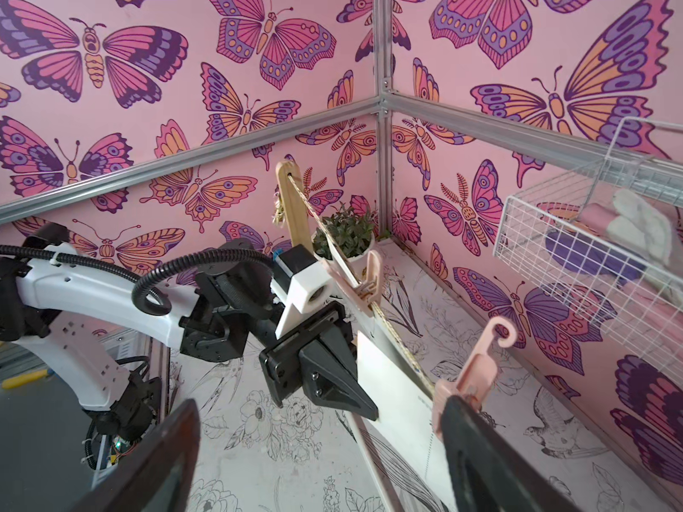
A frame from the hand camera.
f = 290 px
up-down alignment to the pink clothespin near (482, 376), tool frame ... 33 mm down
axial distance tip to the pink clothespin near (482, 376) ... 44 mm
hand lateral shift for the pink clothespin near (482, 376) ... 83 mm right
